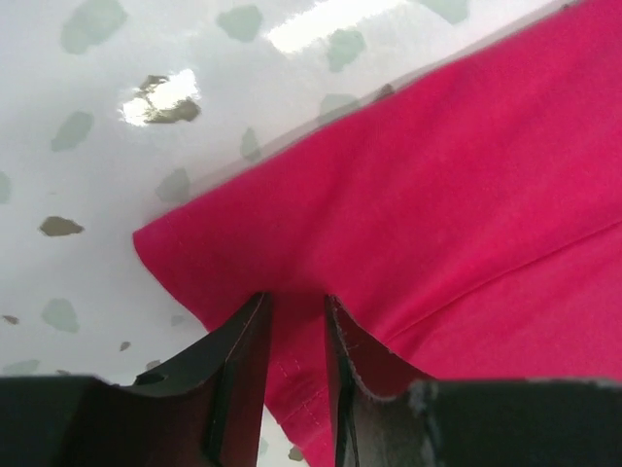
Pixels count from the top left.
Prompt: What's the approach-axis offset to the cloth at (454, 209) from the fingertips? Tell me briefly.
Response: 1.0in.

Prompt: Need to know: does aligning with the cloth at (454, 209) require a leftward move of the jaws? True or false?
Response: False

